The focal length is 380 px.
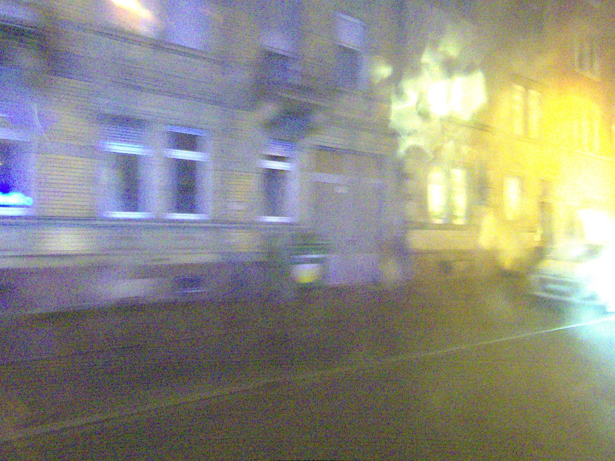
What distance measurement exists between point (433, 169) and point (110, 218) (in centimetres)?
1148

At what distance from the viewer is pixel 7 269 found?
6.81m

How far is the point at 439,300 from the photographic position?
8.45m

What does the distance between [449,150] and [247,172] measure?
23.1 ft

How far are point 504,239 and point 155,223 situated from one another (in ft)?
40.1

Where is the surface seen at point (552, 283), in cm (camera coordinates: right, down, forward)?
(555, 116, 844)

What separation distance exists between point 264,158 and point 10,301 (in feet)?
23.1

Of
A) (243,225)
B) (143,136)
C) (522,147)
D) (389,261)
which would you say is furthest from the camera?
(522,147)

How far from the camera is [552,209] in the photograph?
15677mm

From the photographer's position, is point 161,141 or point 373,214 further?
point 373,214

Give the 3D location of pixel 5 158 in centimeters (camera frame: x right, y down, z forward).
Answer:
(-575, -131, 735)

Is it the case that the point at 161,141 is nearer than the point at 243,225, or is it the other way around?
the point at 161,141

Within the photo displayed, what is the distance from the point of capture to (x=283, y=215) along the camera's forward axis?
9832 mm

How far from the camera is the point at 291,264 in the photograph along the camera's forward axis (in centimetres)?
824

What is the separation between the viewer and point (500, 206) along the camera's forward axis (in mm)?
13914

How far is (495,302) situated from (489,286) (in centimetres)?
163

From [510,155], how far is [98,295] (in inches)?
555

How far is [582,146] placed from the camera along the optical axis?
57.4ft

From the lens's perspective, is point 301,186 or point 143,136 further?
point 301,186

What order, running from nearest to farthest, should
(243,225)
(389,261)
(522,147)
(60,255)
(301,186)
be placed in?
(60,255) < (243,225) < (301,186) < (389,261) < (522,147)

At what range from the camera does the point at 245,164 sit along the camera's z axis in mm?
9056

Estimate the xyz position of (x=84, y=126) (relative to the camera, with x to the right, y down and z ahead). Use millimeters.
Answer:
(-4318, -1946, 7462)

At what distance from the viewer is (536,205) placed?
49.6 feet
